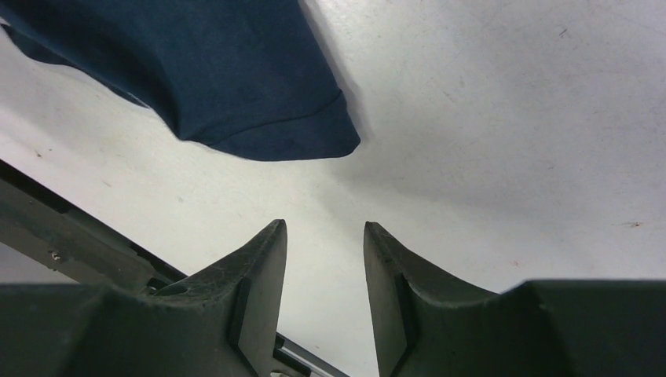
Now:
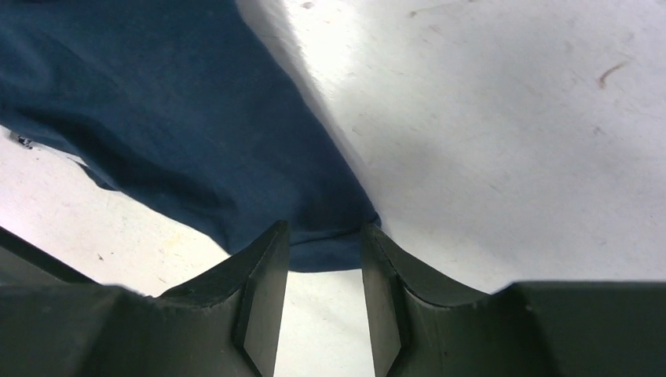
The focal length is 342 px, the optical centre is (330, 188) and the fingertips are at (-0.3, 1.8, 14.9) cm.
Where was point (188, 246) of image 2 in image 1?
[131, 146]
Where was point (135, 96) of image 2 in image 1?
out of view
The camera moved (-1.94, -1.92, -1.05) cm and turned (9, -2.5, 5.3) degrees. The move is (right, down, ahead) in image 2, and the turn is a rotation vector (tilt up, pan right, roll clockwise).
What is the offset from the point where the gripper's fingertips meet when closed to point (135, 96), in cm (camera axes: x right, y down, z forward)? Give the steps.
Same point in image 1: out of view, so can't triangulate
Estimated depth ~ 14.4 cm
Right of the camera = (x - centre x) * depth / focal length = (135 - 330) * 14.4 / 342 = -8.2 cm
Down from the camera = (y - centre y) * depth / focal length = (96 - 188) * 14.4 / 342 = -3.9 cm
Offset = (right, down, depth) - fingertips = (-8.2, -3.9, 14.4) - (-0.3, 1.8, 14.9) = (-7.9, -5.7, -0.5) cm
Would the fingertips close on that exact spot? no
